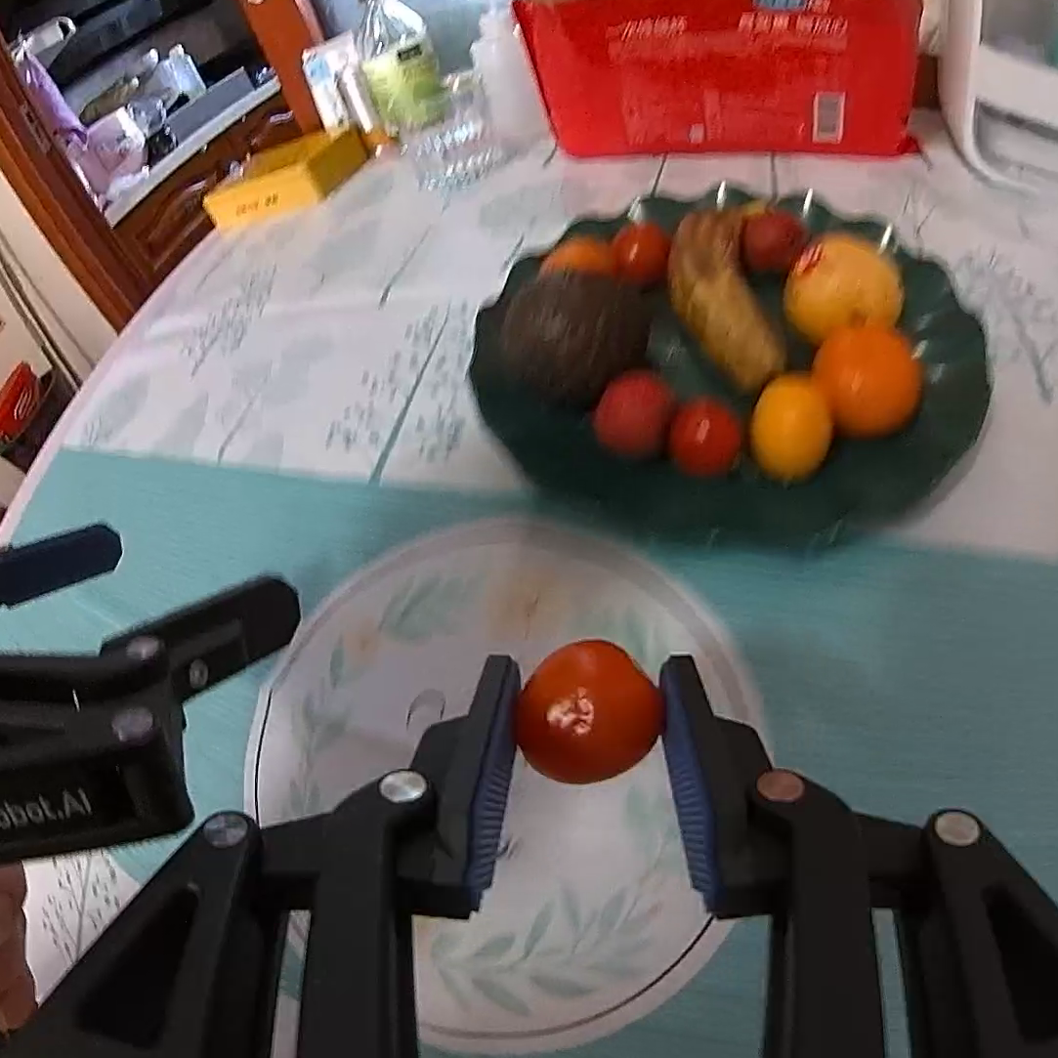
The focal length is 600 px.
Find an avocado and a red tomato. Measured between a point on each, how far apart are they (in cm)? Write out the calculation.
Avocado: at (572, 331), depth ~ 22.4 cm
Red tomato: at (588, 715), depth ~ 10.4 cm
Gap in the image plane ~ 10.8 cm
Depth gap = 22.4 - 10.4 = 12.0 cm
Distance = sqrt(gap in the image plane**2 + depth gap**2) = sqrt(10.8**2 + 12.0**2) = 16.1 cm
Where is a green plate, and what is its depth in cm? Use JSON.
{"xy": [870, 482], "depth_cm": 20.7}
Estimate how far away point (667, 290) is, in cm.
29.4
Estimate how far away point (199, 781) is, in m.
0.20
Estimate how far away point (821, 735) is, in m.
0.18
